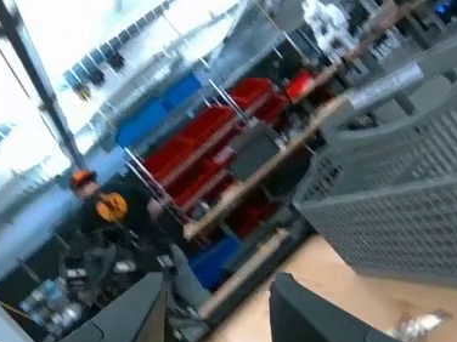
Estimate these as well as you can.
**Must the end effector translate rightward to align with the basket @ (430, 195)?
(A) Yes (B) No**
(A) Yes

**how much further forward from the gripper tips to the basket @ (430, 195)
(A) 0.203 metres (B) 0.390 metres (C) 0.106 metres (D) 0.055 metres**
(A) 0.203 metres

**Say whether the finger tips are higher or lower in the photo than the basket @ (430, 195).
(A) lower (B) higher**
(A) lower

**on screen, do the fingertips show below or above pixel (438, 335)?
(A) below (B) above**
(B) above

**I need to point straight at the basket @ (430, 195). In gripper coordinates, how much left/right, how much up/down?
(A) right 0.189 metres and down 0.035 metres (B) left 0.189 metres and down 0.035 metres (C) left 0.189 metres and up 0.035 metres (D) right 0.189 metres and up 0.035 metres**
(A) right 0.189 metres and down 0.035 metres

